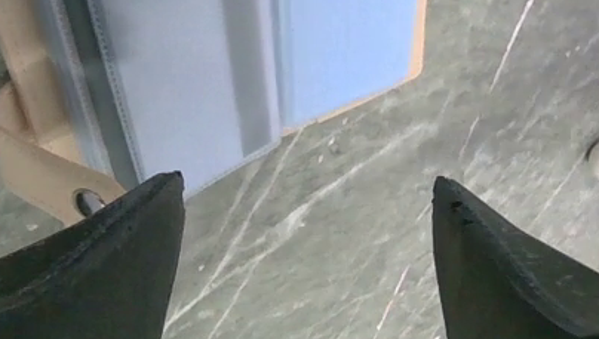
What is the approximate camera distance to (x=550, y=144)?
1.403 feet

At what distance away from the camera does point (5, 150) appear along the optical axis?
0.568 ft

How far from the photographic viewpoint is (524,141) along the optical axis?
0.399 meters

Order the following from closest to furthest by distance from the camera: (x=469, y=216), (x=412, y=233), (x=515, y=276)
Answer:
(x=515, y=276), (x=469, y=216), (x=412, y=233)

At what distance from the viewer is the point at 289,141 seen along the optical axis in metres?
0.262

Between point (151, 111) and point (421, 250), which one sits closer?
point (151, 111)

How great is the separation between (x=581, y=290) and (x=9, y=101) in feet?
0.510

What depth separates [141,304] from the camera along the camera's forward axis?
4.78 inches

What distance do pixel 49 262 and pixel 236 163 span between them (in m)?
0.137

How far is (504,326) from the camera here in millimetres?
89

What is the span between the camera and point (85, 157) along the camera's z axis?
19.6 centimetres

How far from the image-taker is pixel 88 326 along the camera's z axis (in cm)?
9.6

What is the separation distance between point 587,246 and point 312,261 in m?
0.391

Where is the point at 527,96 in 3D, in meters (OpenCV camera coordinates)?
(0.135, -0.043, 0.370)

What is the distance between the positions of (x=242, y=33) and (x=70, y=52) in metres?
0.054

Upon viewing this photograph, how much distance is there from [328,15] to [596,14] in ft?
0.753

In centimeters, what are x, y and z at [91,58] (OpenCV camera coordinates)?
(-5.6, -3.0, 17.3)

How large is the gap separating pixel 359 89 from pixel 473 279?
158mm

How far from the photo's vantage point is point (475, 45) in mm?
307

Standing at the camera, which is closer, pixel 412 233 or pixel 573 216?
pixel 412 233

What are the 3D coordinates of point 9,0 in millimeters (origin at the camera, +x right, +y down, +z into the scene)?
(-73, -43, 162)

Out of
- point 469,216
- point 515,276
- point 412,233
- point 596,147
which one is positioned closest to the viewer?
point 515,276

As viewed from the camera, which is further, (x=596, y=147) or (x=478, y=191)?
(x=596, y=147)
